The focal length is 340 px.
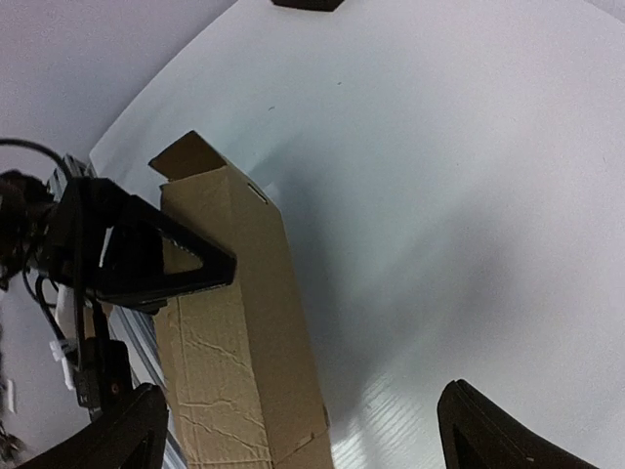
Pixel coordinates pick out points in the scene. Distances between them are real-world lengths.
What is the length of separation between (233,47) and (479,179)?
0.411 metres

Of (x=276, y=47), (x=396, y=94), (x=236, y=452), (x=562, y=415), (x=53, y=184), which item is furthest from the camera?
(x=53, y=184)

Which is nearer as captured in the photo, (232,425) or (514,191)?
(232,425)

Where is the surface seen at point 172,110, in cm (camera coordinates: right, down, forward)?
(-20.5, -19.1, 46.6)

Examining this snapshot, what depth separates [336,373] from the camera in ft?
0.898

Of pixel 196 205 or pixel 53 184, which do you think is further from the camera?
pixel 53 184

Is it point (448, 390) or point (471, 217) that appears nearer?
point (448, 390)

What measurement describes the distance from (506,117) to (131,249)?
34.8 cm

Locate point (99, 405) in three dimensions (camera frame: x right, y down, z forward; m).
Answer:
(-0.118, 0.097, 0.150)

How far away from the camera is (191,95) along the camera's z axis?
0.461 meters

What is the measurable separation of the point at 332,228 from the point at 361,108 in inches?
5.47

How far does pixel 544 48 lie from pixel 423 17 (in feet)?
0.531

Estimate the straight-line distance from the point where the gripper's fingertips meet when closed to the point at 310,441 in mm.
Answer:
130

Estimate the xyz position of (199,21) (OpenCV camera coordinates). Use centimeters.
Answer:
(-19.7, -39.7, 51.8)

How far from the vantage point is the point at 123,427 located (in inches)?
2.75

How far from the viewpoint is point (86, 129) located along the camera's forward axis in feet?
1.663

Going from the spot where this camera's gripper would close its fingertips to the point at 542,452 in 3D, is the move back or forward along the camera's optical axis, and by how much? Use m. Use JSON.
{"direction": "back", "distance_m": 0.043}

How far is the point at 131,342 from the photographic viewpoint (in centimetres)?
35.0

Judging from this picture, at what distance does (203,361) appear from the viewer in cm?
16.8

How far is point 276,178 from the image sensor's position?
0.355m

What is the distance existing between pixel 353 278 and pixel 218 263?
0.492ft

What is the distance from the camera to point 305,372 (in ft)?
0.741

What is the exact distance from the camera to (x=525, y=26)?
304 mm

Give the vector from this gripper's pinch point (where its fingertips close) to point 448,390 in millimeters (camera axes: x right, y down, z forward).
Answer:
(47, -2, 1)

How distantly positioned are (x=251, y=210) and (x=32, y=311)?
524 mm

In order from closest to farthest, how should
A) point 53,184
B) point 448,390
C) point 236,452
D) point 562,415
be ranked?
1. point 448,390
2. point 236,452
3. point 562,415
4. point 53,184

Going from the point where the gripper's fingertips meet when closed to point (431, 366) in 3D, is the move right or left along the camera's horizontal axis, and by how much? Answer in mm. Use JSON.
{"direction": "right", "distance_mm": 103}
